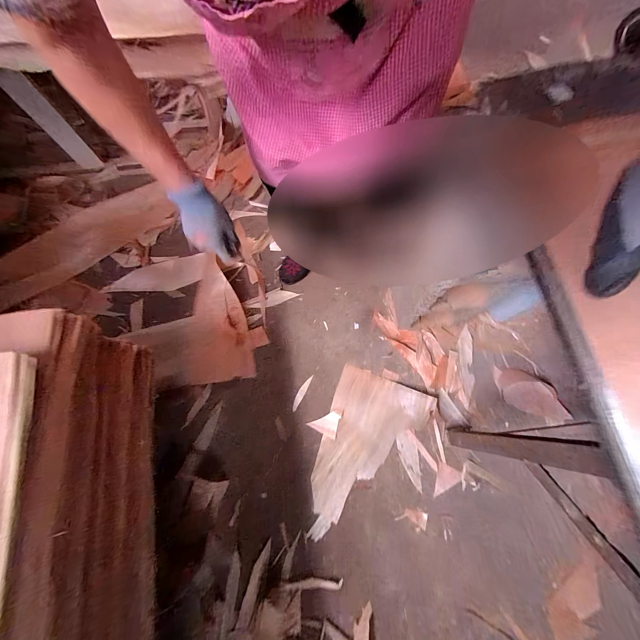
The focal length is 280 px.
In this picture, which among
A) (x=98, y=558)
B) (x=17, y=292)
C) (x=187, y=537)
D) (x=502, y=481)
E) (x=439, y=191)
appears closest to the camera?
(x=98, y=558)

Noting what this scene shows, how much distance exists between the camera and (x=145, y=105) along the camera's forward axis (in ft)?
1.21

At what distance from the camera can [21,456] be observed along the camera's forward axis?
13.95 inches

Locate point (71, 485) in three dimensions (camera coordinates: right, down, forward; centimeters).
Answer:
(-36.6, 24.3, 40.9)

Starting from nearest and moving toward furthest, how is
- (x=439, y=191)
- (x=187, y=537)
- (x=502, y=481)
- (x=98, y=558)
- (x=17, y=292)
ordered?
(x=98, y=558) → (x=439, y=191) → (x=187, y=537) → (x=502, y=481) → (x=17, y=292)

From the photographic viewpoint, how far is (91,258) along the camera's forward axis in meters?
1.03

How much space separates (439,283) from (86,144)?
4.434 feet

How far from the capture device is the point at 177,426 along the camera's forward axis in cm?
82.4

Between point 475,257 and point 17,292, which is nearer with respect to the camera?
point 475,257

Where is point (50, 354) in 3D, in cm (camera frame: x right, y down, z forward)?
(-40.5, 5.2, 41.8)

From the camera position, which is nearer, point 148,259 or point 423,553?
point 423,553

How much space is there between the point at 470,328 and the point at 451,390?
0.723 ft

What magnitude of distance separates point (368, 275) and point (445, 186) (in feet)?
1.48

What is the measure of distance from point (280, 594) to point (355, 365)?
624 millimetres

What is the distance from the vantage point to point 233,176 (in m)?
1.12

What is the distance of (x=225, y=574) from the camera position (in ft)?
2.38

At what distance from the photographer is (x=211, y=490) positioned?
30.43 inches

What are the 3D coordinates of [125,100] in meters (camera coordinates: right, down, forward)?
(-0.242, -0.273, 0.346)

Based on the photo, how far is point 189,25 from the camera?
70.1 cm

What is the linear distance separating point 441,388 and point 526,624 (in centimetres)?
59.5

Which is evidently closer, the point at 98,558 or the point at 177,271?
the point at 98,558

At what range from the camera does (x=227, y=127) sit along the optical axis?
1.23 metres

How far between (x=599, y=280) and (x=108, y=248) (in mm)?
1323
